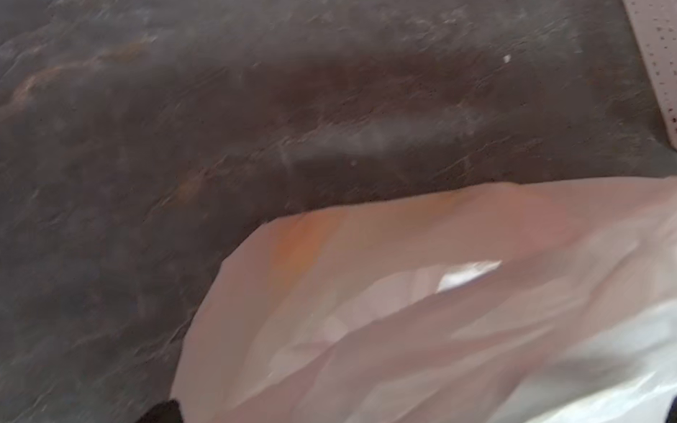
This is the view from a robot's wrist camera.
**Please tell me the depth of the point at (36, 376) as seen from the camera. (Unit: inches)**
11.7 in

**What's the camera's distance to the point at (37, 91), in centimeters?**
33.4 cm

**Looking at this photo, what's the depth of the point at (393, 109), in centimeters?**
36.9 cm

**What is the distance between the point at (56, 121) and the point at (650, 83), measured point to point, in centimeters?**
48.6 cm

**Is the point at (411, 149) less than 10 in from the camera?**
no

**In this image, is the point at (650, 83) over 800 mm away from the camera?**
no

